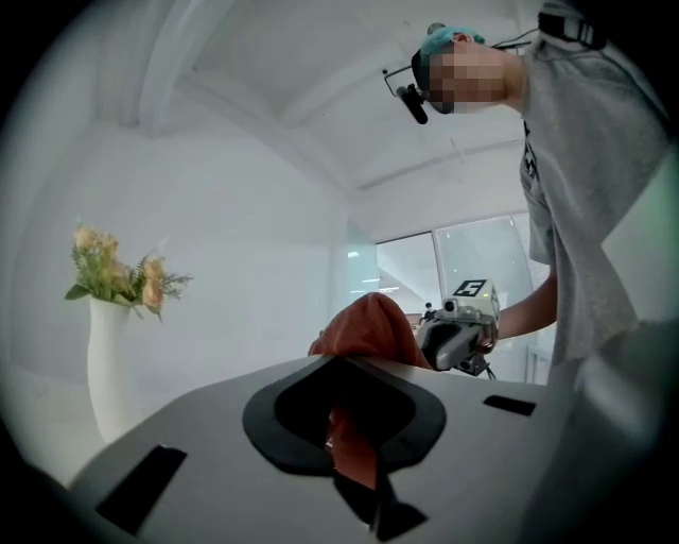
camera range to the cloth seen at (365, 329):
0.11 m
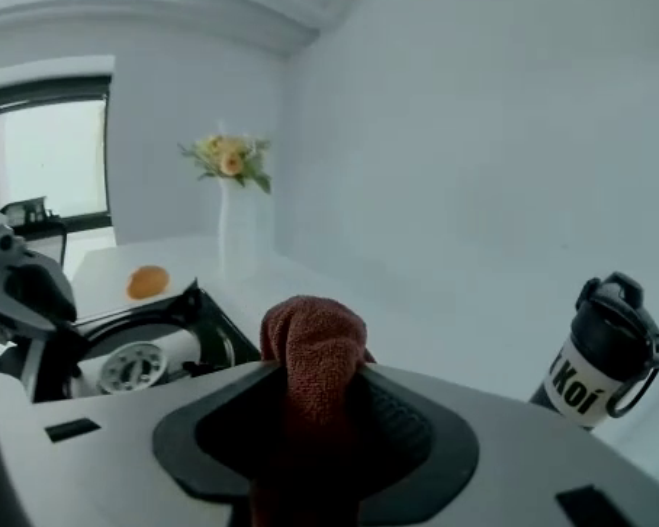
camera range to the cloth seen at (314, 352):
0.10 m
